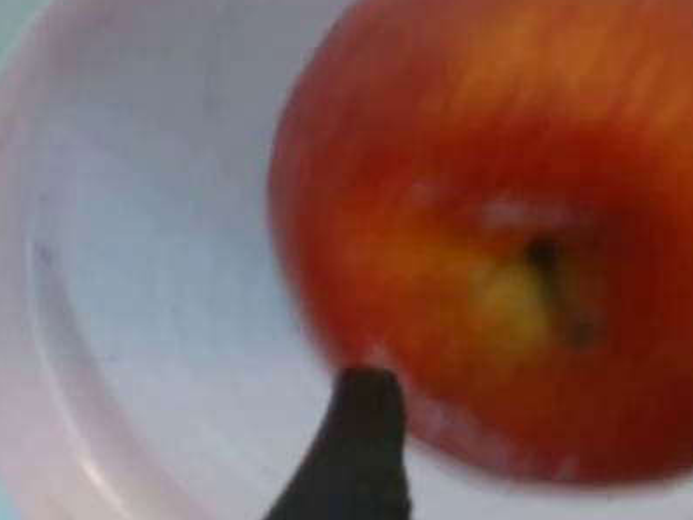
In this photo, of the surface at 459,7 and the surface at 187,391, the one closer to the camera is the surface at 459,7.
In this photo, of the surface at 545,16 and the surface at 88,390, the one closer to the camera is the surface at 545,16.
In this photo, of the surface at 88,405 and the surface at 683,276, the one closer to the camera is the surface at 683,276.
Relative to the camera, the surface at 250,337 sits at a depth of 0.224 meters.
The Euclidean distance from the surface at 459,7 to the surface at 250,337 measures 0.110 meters.
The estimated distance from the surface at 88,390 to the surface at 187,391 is 0.022 meters.
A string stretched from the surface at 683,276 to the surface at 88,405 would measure 0.146 meters.
